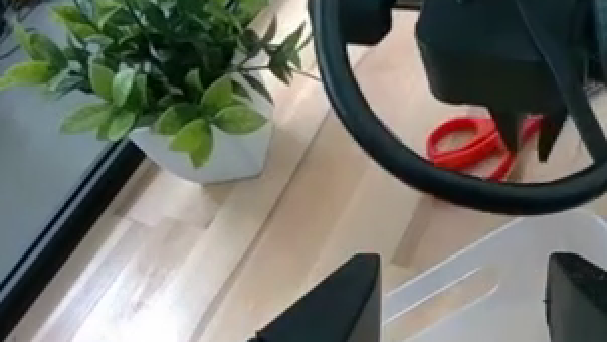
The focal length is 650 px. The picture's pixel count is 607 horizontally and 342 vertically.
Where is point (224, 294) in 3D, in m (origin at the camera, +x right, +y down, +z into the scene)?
(-0.044, 0.071, 0.389)

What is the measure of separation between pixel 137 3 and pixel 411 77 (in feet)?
0.574

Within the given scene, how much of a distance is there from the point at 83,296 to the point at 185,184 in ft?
0.313

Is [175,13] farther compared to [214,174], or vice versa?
[214,174]

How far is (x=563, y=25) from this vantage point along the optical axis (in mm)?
182

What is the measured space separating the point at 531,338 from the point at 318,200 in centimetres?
16.0

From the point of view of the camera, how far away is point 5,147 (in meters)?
2.406

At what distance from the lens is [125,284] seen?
16.93 inches

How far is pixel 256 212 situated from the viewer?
41.8 centimetres

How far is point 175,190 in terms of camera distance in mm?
466

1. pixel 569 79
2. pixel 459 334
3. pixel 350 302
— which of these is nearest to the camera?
pixel 350 302

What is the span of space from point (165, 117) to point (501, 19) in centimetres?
21.2

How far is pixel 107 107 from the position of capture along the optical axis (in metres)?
0.359

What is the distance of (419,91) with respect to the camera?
422 mm

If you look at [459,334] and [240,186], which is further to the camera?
[240,186]

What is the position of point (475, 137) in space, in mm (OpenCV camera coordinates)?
(100, -19, 367)

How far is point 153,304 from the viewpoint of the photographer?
0.409 metres

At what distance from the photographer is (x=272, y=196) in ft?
1.383

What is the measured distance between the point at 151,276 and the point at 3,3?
314.8cm

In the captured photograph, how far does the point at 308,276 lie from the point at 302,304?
0.287 m

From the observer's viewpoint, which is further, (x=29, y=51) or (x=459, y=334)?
(x=29, y=51)

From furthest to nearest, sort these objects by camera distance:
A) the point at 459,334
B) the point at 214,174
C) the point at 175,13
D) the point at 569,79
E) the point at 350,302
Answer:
the point at 214,174
the point at 175,13
the point at 459,334
the point at 569,79
the point at 350,302

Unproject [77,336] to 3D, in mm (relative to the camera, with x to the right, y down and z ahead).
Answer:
(-134, 101, 421)
